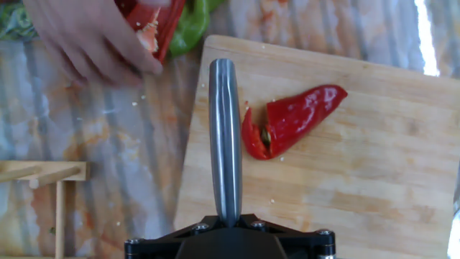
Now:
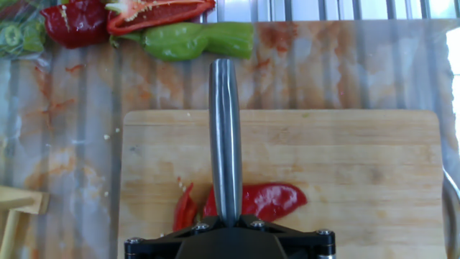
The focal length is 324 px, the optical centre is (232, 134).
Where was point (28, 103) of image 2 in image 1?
[50, 81]
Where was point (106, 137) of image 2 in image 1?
[134, 103]
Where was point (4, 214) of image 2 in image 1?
[51, 186]
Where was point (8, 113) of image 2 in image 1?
[33, 93]
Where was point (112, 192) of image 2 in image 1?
[148, 151]
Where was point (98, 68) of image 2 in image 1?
hidden
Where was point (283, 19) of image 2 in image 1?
out of view
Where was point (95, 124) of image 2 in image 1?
[120, 93]
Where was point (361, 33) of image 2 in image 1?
out of view
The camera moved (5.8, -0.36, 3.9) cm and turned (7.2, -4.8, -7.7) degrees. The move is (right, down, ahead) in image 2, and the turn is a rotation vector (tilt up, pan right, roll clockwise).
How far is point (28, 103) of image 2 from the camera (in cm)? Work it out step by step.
In image 1: (50, 81)
Lens distortion: small
With the camera's turn undone = (50, 81) rotated by (-7.2, 4.8, 7.7) degrees = (92, 103)
Disparity in x = 92 - 28 = 64 px
Pixels from centre = 92 - 232 = -140 px
Depth = (focal length * move right - pixels from centre * move ahead) / disparity = (324 * 5.8 - (-140) * 3.9) / 64 = (1879.2 - (-546)) / 64 = 2425.2 / 64 = 37.9 cm
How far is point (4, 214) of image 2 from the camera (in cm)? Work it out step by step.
In image 1: (51, 186)
Lens distortion: small
With the camera's turn undone = (51, 186) rotated by (-7.2, 4.8, 7.7) degrees = (74, 203)
Disparity in x = 74 - 4 = 70 px
Pixels from centre = 74 - 232 = -158 px
Depth = (focal length * move right - pixels from centre * move ahead) / disparity = (324 * 5.8 - (-158) * 3.9) / 70 = (1879.2 - (-616.2)) / 70 = 2495.4 / 70 = 35.6 cm
